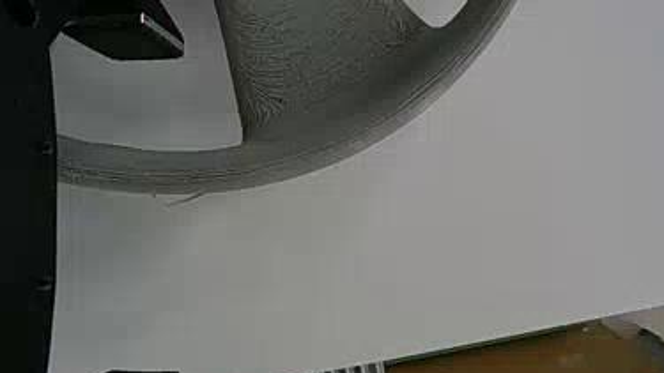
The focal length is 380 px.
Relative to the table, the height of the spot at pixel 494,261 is 0.0 cm.
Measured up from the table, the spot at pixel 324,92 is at 8.7 cm.
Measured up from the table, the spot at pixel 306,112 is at 8.9 cm.
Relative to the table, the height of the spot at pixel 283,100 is 8.7 cm.
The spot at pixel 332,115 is 9.2 cm above the table.
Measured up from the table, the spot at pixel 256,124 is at 8.8 cm.
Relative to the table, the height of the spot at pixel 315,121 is 9.1 cm.
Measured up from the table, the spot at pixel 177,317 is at 0.0 cm.
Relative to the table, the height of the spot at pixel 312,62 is 8.5 cm.
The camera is 23.5 cm above the table.
